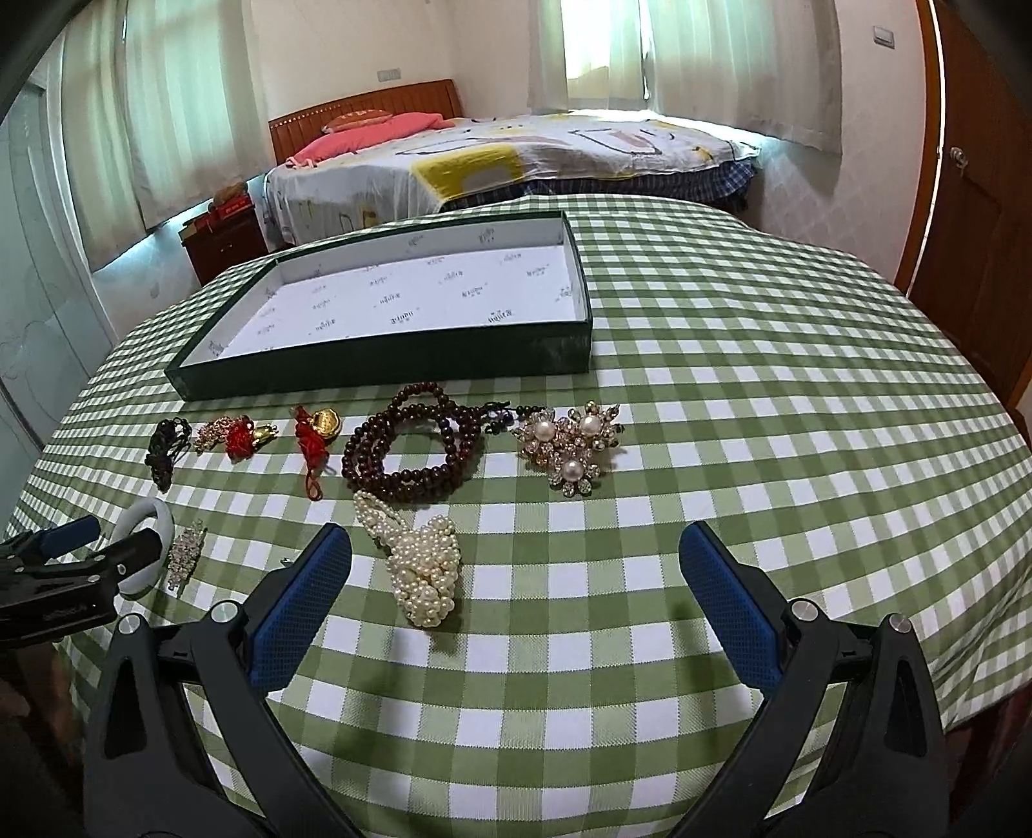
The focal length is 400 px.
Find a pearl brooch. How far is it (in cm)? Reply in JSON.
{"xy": [571, 444], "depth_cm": 17.0}
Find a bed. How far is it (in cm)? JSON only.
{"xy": [517, 155], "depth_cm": 64.1}
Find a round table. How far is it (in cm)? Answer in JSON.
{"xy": [806, 413], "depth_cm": 18.4}
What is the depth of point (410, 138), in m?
1.68
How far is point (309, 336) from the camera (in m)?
0.29
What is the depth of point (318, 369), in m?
0.23
